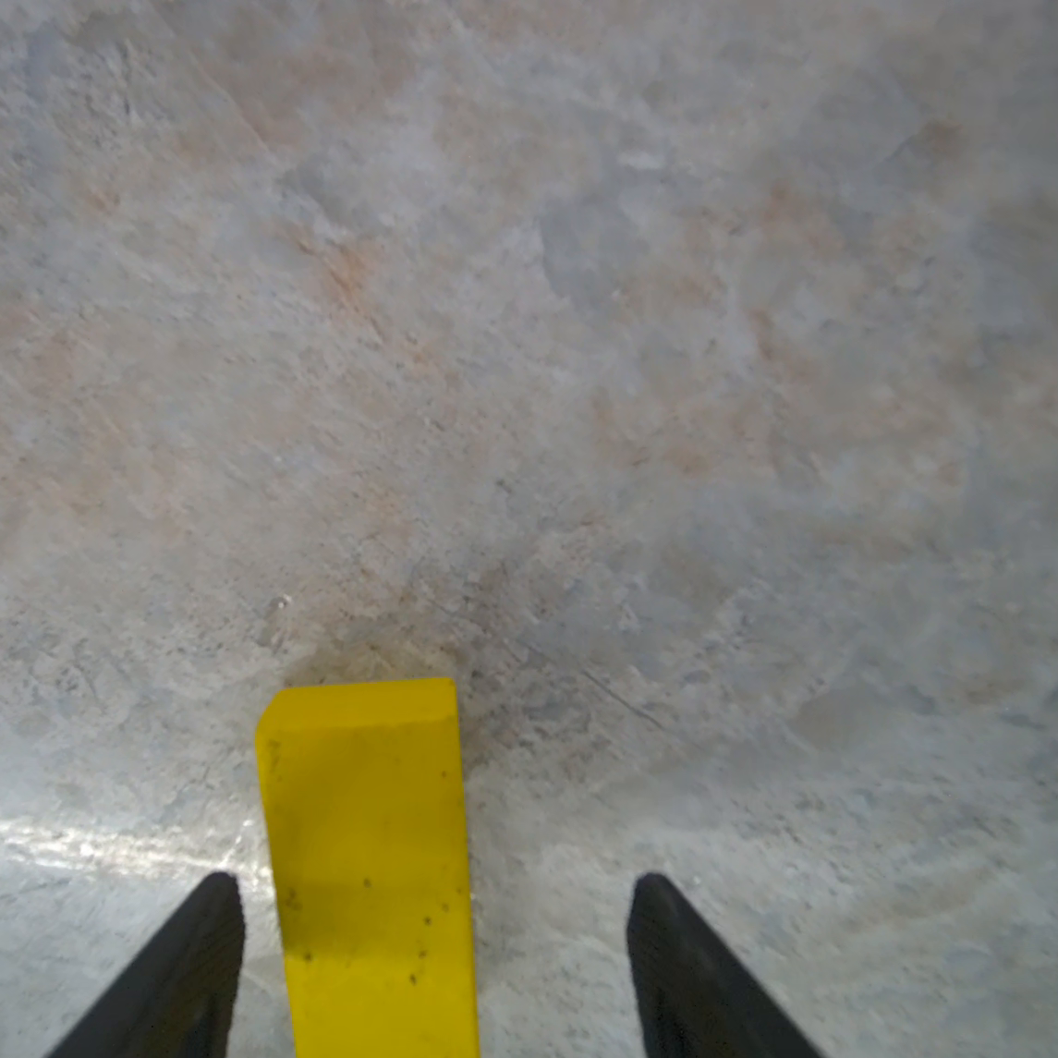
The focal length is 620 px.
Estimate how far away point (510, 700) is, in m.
0.11
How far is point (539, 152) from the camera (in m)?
0.09
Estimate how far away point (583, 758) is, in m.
0.11
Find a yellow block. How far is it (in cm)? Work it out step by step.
Position in the image: (360, 748)
Endpoints: (277, 893), (469, 879)
Size in pixels = sqrt((469 - 277)**2 + (893 - 879)**2) = 193 px
Physical size ~ 3.0 cm
Depth = focal length * physical size / size in pixels = 620 * 3.0 / 193 = 9.6 cm
